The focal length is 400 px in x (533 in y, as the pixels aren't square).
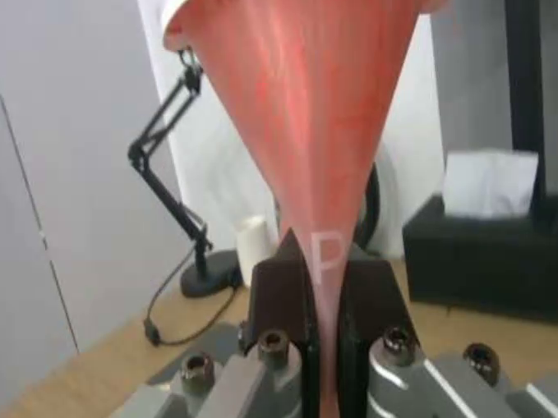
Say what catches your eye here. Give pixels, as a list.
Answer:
- cup (307, 83)

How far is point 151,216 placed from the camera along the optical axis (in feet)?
4.18

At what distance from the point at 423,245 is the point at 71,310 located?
1036 mm

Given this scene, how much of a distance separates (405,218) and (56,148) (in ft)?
3.14

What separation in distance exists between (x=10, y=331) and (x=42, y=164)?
35.9 centimetres

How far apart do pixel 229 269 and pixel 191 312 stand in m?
0.11

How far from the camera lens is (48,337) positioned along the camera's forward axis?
1.16m

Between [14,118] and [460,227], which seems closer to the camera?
[460,227]

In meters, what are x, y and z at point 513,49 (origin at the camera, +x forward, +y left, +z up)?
(0.660, -0.390, 0.199)

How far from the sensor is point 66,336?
46.51 inches

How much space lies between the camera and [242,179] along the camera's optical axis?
3.494ft

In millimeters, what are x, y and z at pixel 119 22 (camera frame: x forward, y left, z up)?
(1181, 468, 411)

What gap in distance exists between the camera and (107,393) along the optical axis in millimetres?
633

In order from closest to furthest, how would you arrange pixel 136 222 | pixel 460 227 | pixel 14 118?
pixel 460 227 → pixel 14 118 → pixel 136 222

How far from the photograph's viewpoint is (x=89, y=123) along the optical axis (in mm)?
1169

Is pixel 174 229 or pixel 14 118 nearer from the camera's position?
pixel 14 118

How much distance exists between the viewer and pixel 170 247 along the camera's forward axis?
131.4cm

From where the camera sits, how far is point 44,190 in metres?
1.13
